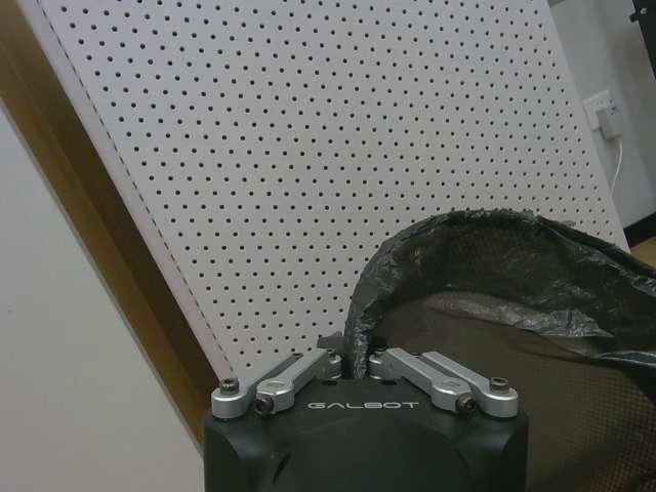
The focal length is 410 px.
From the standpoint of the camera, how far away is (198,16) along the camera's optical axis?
0.394 meters

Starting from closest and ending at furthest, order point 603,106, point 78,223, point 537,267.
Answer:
1. point 537,267
2. point 78,223
3. point 603,106

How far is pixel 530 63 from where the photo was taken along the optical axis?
1.520ft

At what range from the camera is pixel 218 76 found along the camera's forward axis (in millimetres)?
403

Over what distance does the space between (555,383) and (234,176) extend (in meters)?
0.330

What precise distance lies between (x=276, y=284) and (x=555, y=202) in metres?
0.347

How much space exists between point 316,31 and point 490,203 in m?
0.271

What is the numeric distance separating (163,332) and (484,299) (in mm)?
382

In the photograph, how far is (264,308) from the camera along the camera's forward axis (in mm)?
431

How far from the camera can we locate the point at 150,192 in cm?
40.1

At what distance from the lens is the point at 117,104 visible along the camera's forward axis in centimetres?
38.9

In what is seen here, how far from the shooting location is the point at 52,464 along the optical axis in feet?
1.457

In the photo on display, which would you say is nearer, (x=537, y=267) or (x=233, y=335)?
(x=537, y=267)

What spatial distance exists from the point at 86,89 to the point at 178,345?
302 mm

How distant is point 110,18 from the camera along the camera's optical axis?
381 mm

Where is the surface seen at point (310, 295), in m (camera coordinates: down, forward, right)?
(0.047, 0.438, -0.020)

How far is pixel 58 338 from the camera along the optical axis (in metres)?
0.433

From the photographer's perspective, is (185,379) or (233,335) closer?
(233,335)

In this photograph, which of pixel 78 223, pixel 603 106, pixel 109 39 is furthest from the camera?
pixel 603 106

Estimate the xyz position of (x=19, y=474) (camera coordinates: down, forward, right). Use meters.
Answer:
(0.241, 0.439, -0.336)

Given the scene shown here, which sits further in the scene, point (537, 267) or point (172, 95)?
point (172, 95)

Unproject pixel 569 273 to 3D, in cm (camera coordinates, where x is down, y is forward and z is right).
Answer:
(1.3, 25.8, 15.5)

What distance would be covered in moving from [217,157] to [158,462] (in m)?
0.355
